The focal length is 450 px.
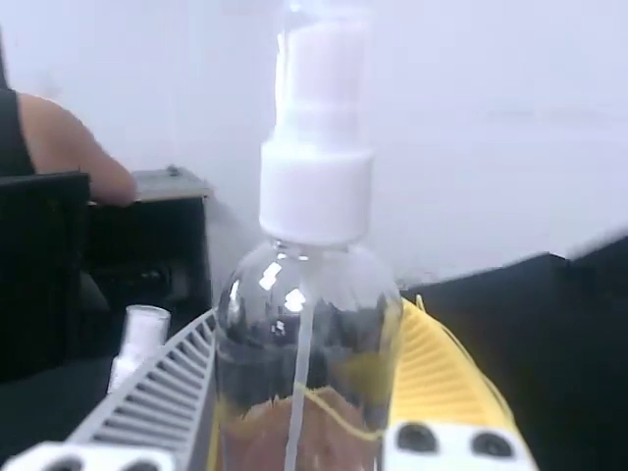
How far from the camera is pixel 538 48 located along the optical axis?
2.397 feet

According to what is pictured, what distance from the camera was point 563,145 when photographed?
28.15 inches

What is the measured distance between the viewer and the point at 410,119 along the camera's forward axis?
99.6 cm

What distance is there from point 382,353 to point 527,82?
800 millimetres

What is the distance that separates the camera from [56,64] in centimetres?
163.5

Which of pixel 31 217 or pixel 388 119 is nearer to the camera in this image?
pixel 31 217

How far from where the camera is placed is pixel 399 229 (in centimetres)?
107.0

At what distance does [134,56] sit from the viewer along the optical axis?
5.414ft

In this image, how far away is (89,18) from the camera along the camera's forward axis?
63.16 inches

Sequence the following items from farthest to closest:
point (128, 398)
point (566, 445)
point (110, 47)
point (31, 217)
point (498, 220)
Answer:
point (110, 47), point (498, 220), point (31, 217), point (566, 445), point (128, 398)

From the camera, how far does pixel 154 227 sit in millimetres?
1631

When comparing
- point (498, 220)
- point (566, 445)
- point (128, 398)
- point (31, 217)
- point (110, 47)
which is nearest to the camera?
point (128, 398)

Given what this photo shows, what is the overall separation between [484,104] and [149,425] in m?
0.88

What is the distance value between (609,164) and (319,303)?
0.73m

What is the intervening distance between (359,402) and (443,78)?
3.020ft

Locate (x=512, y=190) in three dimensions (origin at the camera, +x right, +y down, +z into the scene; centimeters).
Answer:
(37.7, -6.9, 80.2)

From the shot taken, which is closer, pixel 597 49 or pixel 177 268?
pixel 597 49

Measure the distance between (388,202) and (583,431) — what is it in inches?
29.98

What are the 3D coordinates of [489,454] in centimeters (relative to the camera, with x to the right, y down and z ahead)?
(3.1, 3.7, 7.4)

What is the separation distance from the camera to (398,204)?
1062mm

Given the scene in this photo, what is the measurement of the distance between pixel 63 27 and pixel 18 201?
131.0cm

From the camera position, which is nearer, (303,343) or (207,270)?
(303,343)

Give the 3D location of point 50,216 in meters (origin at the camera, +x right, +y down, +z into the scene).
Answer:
(-0.357, -0.019, 0.635)
